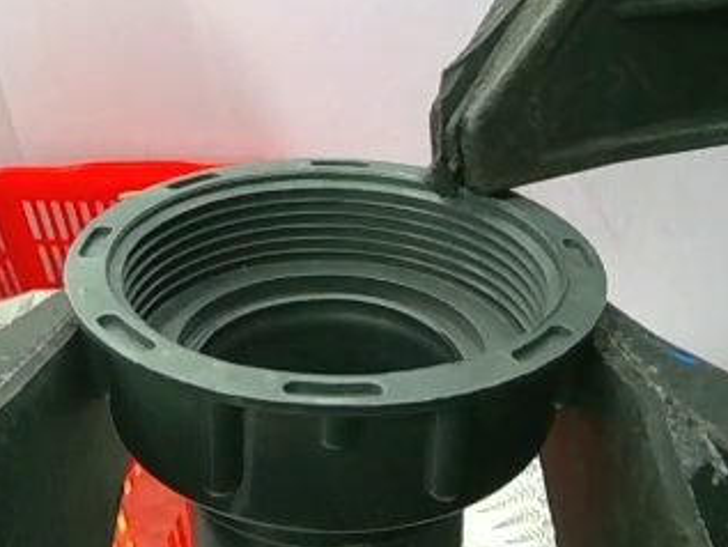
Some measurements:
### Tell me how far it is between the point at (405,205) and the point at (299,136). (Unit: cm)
68.2 cm

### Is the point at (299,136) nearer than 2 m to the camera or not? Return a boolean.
True

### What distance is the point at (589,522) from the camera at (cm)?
11.4 cm

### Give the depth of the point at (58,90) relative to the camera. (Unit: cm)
86.1 cm

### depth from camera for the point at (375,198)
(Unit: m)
0.141 m

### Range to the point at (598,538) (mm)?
111 mm

